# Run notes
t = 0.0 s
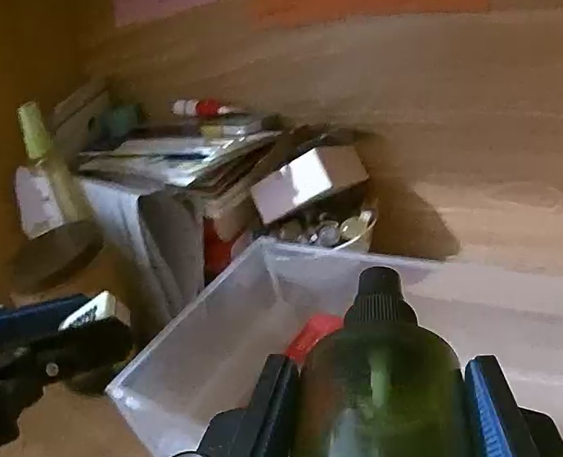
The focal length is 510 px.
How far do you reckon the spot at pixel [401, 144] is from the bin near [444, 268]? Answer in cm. 15.2 cm
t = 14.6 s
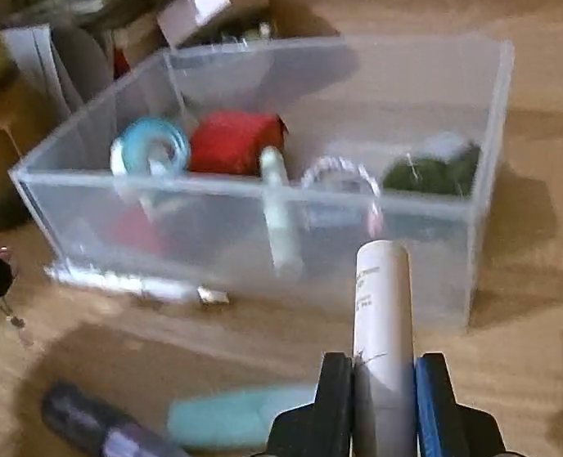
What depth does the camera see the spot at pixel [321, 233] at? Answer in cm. 19.7 cm
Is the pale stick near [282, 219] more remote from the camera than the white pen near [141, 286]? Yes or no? No
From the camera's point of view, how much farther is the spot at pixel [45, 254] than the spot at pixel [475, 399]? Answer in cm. 16.4 cm
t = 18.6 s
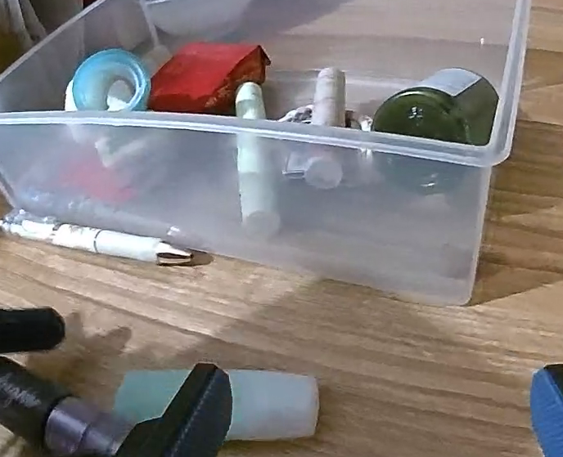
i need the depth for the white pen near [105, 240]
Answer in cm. 22.9 cm
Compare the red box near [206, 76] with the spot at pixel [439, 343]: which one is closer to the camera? The spot at pixel [439, 343]
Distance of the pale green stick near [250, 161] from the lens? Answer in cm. 15.8 cm
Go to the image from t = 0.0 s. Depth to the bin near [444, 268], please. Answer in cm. 29.3 cm
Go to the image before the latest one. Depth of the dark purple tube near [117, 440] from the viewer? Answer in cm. 17.9 cm
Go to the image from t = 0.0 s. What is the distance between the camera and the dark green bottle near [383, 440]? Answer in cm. 8.5 cm
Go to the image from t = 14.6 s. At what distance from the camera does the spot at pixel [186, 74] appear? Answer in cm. 37.2 cm
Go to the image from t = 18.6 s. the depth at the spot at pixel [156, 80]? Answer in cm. 28.9 cm
